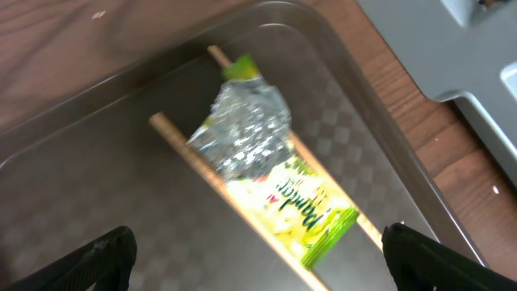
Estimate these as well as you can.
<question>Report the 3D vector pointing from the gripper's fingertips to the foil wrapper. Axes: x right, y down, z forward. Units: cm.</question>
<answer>(-1.2, -3.7, 7.0)</answer>
